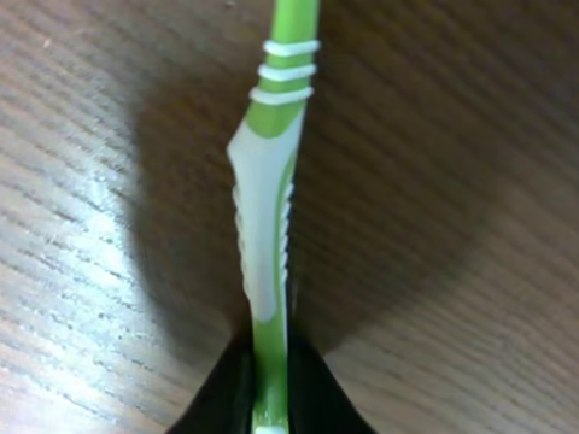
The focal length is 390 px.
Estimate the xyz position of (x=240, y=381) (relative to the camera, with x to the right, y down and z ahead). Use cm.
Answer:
(-0.9, 3.0, 7.1)

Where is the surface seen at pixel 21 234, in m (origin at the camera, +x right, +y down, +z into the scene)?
(-0.055, 0.004, 0.077)

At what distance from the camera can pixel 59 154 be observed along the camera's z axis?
7.1 cm

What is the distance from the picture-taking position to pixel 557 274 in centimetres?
9.0

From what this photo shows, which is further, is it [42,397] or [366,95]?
[42,397]

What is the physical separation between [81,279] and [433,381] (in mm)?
89

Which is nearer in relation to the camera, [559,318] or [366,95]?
[366,95]

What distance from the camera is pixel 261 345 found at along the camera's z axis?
85 millimetres

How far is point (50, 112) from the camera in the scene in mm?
67

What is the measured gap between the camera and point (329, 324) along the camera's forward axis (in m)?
0.092

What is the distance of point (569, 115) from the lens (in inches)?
2.95

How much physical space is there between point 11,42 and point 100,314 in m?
0.057

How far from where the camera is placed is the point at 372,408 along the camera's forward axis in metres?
0.105

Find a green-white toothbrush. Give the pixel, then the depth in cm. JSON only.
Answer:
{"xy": [265, 229], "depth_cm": 7.6}

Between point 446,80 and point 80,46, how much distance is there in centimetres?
6.3

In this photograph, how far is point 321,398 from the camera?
0.210 ft

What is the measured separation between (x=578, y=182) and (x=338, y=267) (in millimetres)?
50
